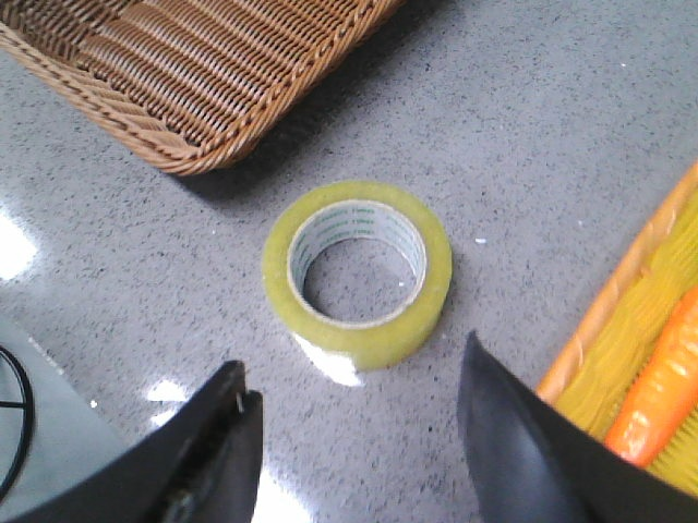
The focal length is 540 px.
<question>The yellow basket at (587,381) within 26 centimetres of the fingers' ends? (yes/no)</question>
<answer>Yes</answer>
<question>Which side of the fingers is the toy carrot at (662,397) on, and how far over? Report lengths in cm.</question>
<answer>16.1 centimetres right or so.</answer>
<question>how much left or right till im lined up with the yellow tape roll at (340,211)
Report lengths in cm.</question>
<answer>Around 0.8 centimetres left.</answer>
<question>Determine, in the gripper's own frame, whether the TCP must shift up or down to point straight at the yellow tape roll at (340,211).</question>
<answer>To aim directly at the yellow tape roll at (340,211), the end effector must shift, in its own frame, down.</answer>
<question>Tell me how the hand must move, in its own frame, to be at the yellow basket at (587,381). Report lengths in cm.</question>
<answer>Measured from the fingertips in the end effector's frame, the yellow basket at (587,381) lies 11.8 centimetres right, 8.8 centimetres down and 13.5 centimetres forward.</answer>
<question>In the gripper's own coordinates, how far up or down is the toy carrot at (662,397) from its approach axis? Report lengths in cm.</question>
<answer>For the arm to point straight at the toy carrot at (662,397), its up/down shift in the tool frame is 10.0 centimetres down.</answer>
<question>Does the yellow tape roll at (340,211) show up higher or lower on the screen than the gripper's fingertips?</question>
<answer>In the image, the yellow tape roll at (340,211) appears higher than the gripper's fingertips.</answer>
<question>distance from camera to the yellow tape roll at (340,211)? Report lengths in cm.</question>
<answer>The camera is 33.6 centimetres from the yellow tape roll at (340,211).</answer>
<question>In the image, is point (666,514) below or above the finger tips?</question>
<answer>In the image, point (666,514) is below the finger tips.</answer>
